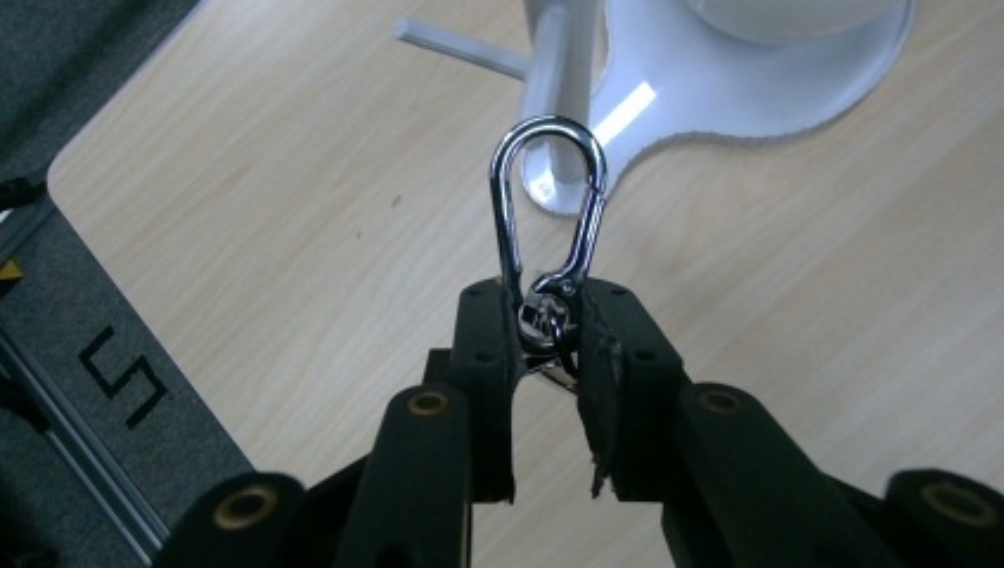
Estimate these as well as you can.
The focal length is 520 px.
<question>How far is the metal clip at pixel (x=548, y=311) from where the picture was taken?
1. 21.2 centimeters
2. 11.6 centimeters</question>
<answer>2. 11.6 centimeters</answer>
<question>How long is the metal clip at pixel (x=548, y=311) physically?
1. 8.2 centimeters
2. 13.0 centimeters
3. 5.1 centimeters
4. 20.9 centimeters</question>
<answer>3. 5.1 centimeters</answer>
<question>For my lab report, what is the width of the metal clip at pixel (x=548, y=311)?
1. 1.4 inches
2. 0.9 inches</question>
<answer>2. 0.9 inches</answer>
